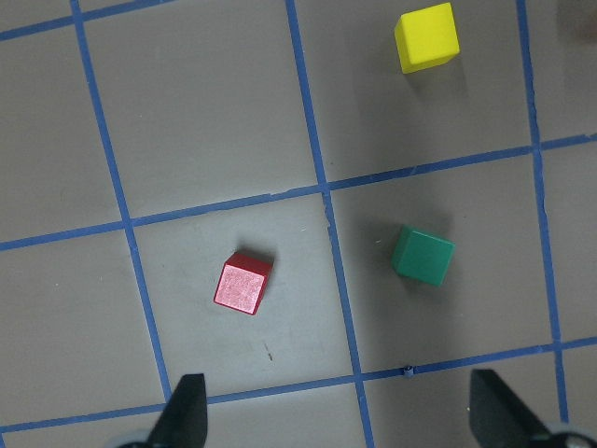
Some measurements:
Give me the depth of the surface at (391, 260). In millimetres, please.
508mm.
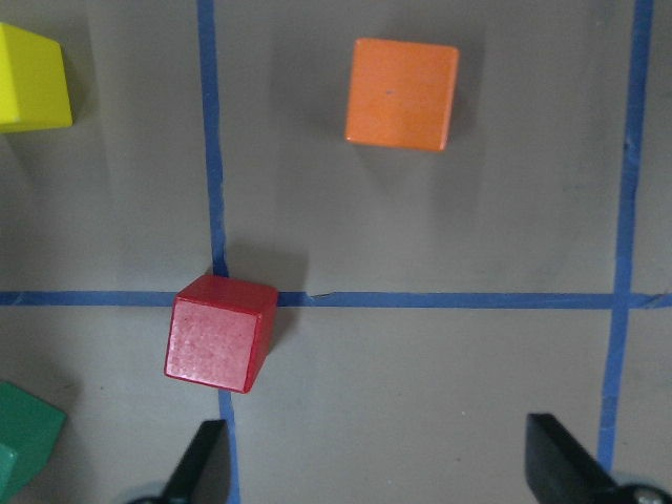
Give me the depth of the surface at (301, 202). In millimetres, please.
294mm.
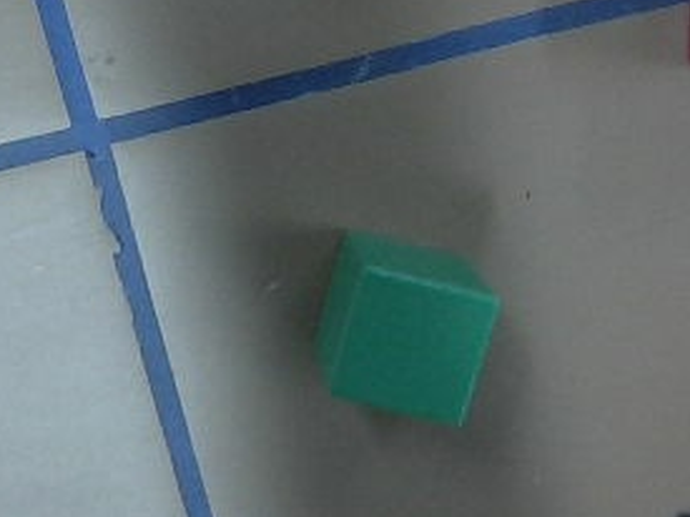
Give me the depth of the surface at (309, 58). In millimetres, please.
424mm.
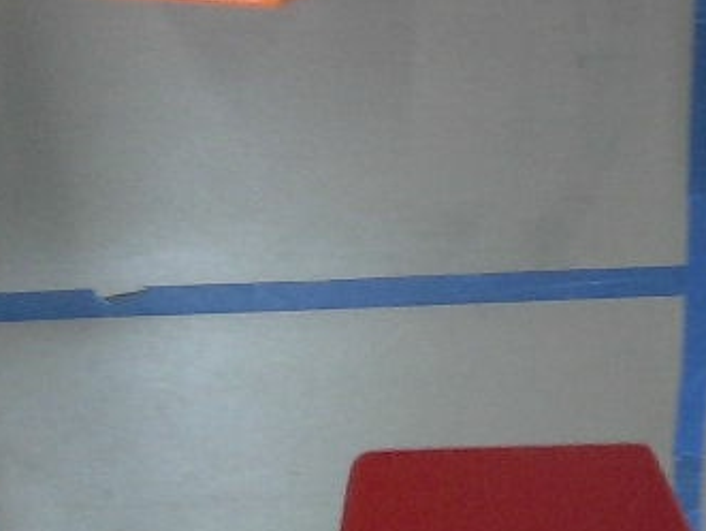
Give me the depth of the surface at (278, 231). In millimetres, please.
309mm.
